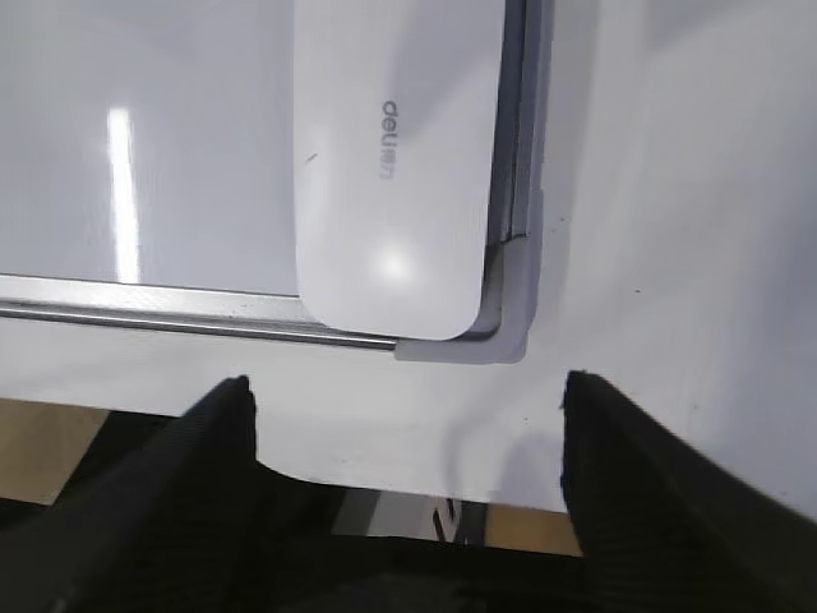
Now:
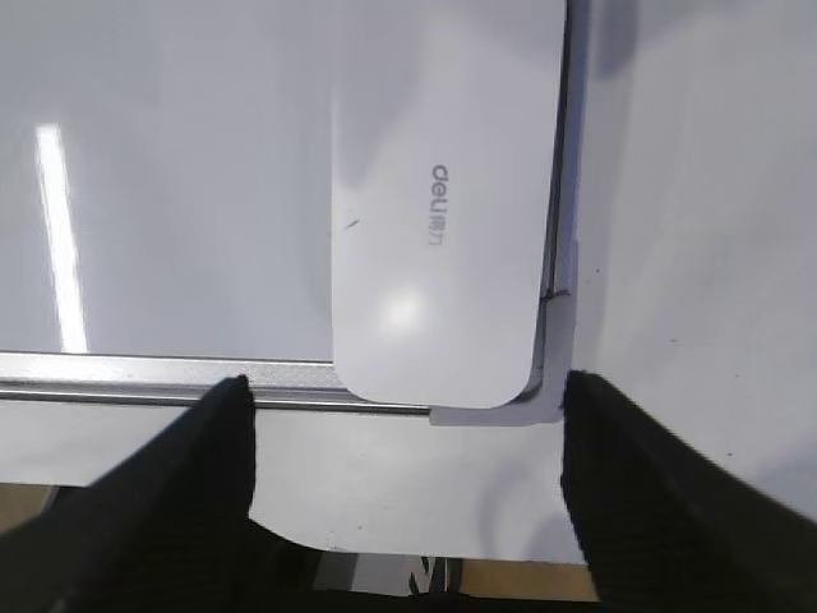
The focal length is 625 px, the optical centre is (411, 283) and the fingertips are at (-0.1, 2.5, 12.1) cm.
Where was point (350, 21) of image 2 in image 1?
out of view
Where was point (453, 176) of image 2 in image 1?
[402, 112]
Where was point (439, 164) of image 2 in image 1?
[389, 100]
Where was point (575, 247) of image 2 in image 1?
[538, 195]
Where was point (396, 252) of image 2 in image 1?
[350, 185]
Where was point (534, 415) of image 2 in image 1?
[492, 354]
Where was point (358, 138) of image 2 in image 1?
[314, 76]
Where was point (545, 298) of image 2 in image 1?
[504, 240]
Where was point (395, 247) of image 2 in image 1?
[349, 180]
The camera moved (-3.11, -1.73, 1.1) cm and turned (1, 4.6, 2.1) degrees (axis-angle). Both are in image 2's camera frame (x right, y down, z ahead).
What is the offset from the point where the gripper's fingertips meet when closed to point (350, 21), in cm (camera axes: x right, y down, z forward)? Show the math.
Same point in image 1: out of view, so can't triangulate
Estimated depth ≈ 16.9 cm
Right of the camera = (x - centre x) · depth / focal length = (350 - 411) · 16.9 / 625 = -1.6 cm
Down from the camera = (y - centre y) · depth / focal length = (21 - 283) · 16.9 / 625 = -7.1 cm
From the fingertips = (right, down, depth) - fingertips = (-1.6, -7.1, 16.9) - (-0.1, 2.5, 12.1) = (-1.5, -9.6, 4.8) cm
Between the fingers? no
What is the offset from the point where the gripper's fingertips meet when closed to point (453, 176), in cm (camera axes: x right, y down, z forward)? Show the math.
Same point in image 1: (402, 112)
Lens distortion: small
With the camera's turn undone = (402, 112) rotated by (-1, -4.6, -2.1) degrees = (346, 124)
Disparity in x = 346 - 453 = -107 px
Pixels from centre = 346 - 411 = -65 px
Depth = (focal length · move right - pixels from centre · move ahead) / disparity = (625 · (-3.11) - (-65) · 1.1) / (-107) = (-1943.75 - (-71.5)) / (-107) = -1872.25 / (-107) = 17.5 cm
Right of the camera = (x - centre x) · depth / focal length = (453 - 411) · 17.5 / 625 = 1.2 cm
Down from the camera = (y - centre y) · depth / focal length = (176 - 283) · 17.5 / 625 = -3.0 cm
From the fingertips = (right, down, depth) - fingertips = (1.2, -3.0, 17.5) - (-0.1, 2.5, 12.1) = (1.3, -5.5, 5.4) cm
Between the fingers? no
